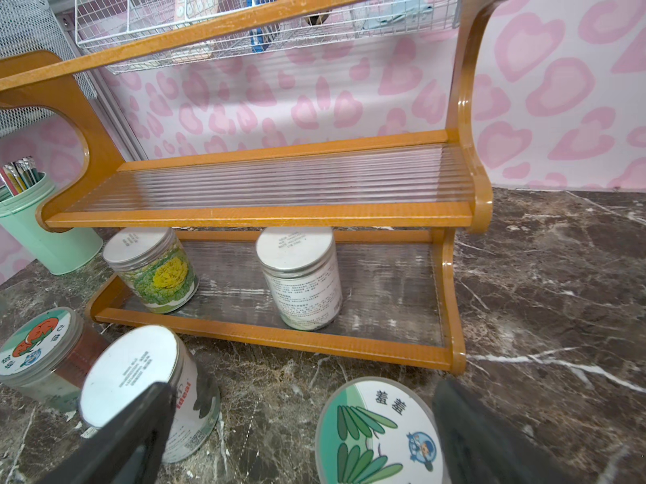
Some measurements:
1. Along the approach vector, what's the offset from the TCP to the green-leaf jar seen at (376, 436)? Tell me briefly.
0.046 m along the approach axis.
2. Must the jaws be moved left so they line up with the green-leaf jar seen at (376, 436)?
No
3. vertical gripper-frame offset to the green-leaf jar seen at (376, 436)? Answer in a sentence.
I'd say 0.101 m down.
